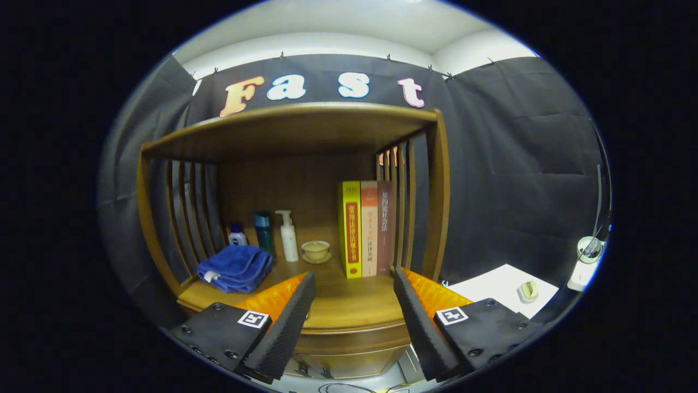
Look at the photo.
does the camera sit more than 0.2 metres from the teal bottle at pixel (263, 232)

yes

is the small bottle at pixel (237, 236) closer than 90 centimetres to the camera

yes

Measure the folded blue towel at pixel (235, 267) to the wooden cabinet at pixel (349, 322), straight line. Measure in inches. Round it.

12 inches

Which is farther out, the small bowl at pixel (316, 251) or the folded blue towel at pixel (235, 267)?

the small bowl

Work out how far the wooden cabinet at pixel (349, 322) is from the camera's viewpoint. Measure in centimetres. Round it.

26 centimetres

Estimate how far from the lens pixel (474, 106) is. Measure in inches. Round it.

32 inches

